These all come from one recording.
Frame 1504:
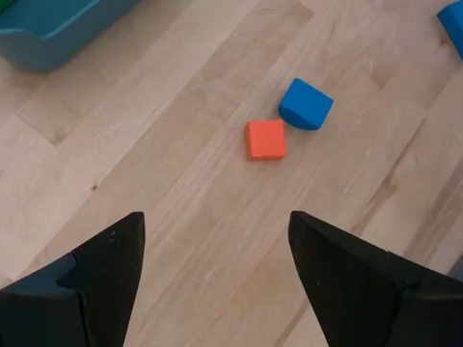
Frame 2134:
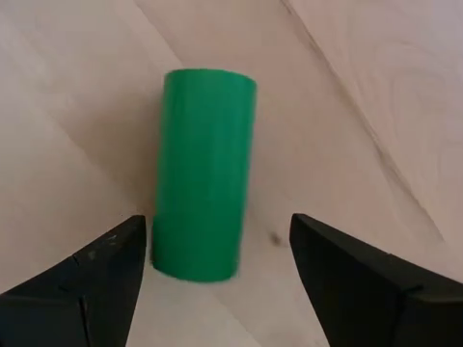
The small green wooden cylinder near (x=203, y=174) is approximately 3 centimeters in width.
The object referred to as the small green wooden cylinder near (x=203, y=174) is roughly 6 centimeters long.
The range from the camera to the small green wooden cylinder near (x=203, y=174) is 9 centimeters.
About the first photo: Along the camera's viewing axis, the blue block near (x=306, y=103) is 25 centimeters out.
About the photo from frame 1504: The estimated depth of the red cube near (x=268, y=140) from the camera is 25 centimeters.
